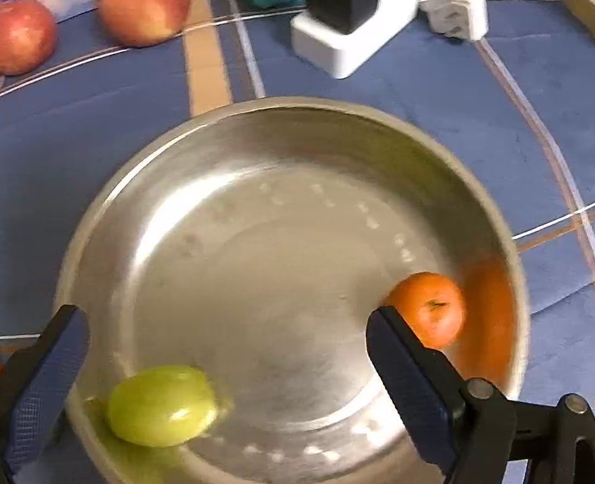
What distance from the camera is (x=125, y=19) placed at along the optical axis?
0.22 meters

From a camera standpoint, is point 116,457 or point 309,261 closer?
point 116,457

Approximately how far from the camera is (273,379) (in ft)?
0.60

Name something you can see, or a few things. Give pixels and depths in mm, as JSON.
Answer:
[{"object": "green fruit", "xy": [163, 404], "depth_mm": 147}, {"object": "small orange", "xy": [429, 307], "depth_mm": 165}]

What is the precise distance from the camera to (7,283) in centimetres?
19.4

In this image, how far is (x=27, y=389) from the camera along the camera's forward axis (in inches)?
2.50

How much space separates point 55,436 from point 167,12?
0.964 feet

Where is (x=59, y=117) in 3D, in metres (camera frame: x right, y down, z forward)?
(-0.175, -0.092, 0.235)

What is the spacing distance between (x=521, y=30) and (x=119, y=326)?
15.69 inches

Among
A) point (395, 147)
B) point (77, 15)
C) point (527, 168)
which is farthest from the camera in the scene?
point (77, 15)

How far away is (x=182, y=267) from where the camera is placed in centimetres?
20.1

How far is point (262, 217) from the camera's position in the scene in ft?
0.69

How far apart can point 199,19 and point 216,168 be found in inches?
6.09

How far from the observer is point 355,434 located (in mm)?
175

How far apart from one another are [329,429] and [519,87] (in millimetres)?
271

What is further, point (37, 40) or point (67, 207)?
point (37, 40)

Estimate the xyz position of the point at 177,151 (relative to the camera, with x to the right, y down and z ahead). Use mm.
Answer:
(-64, -49, 196)

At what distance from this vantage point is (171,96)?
23.8cm
